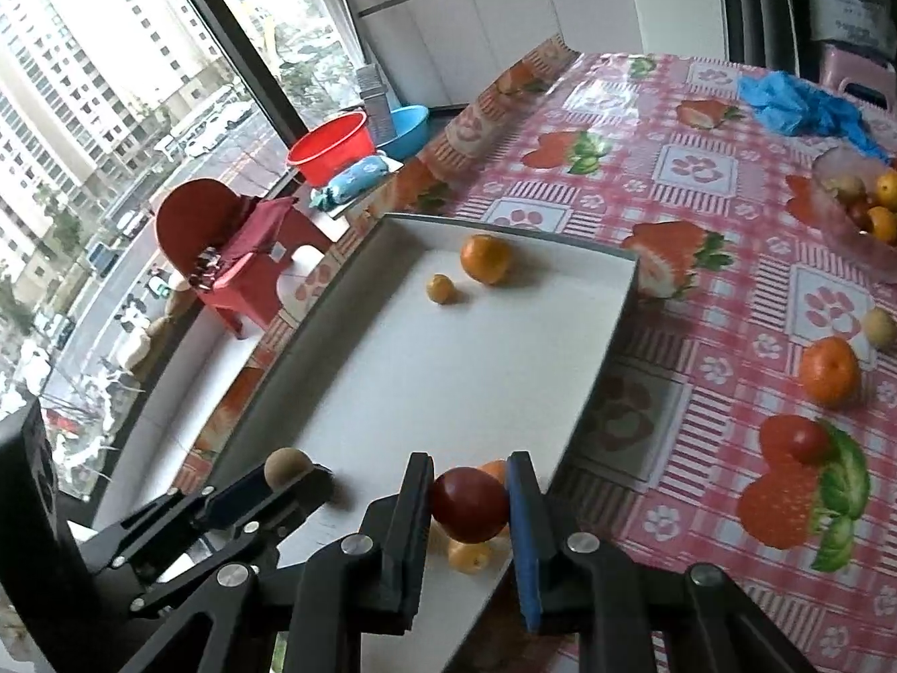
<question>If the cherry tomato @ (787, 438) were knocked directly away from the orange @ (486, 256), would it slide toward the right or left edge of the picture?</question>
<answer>Right.</answer>
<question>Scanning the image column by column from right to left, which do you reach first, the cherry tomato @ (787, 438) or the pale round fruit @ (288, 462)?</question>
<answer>The cherry tomato.</answer>
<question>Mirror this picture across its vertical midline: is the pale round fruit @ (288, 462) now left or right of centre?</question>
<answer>Right.</answer>
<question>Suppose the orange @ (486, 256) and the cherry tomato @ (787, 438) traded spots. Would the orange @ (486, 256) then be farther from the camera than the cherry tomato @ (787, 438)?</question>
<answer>No.</answer>
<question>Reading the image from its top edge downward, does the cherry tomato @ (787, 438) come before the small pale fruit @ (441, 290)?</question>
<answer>No.</answer>
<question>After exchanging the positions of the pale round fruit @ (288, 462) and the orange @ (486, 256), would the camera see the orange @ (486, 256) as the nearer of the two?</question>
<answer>Yes.</answer>
